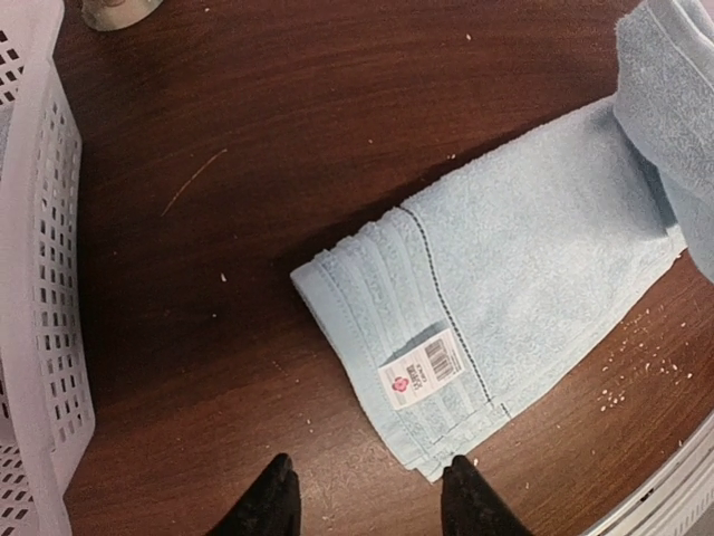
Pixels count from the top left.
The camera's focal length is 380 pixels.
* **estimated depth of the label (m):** 0.20
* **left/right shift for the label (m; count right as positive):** 0.03
